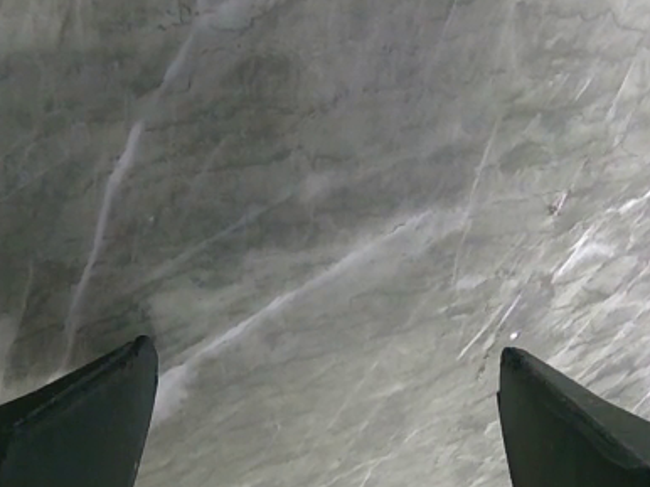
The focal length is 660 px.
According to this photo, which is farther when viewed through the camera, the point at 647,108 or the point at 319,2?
the point at 647,108

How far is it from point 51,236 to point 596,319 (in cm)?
19.7

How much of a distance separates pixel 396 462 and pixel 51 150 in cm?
18.0

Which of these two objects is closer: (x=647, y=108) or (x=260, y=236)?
(x=260, y=236)

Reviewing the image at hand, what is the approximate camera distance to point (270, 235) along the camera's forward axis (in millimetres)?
151

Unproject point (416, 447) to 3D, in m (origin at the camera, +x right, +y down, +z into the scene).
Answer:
(0.035, 0.078, 0.246)

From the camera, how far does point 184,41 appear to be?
0.381 feet

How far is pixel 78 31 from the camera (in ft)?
0.354

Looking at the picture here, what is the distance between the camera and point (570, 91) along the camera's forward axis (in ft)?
0.535

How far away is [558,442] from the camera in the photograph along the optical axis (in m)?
0.104

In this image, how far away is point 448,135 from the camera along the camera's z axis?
0.508 feet

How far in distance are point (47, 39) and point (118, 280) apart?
0.171 feet

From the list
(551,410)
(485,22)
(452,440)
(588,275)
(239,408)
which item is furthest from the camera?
(452,440)

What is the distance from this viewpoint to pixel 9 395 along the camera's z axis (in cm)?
14.7

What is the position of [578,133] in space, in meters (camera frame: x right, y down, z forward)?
(0.068, -0.029, 0.174)

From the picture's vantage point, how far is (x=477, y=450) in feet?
0.891

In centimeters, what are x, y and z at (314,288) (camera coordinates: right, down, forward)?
(-0.3, 1.2, 16.8)

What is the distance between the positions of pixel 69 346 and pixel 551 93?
0.127 meters

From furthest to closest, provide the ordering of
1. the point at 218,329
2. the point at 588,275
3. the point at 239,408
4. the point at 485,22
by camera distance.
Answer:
the point at 588,275 > the point at 239,408 > the point at 218,329 > the point at 485,22

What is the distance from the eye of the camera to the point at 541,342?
0.237m

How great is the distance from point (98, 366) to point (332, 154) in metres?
0.064

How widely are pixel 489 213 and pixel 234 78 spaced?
85mm

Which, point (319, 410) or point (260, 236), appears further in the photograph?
point (319, 410)
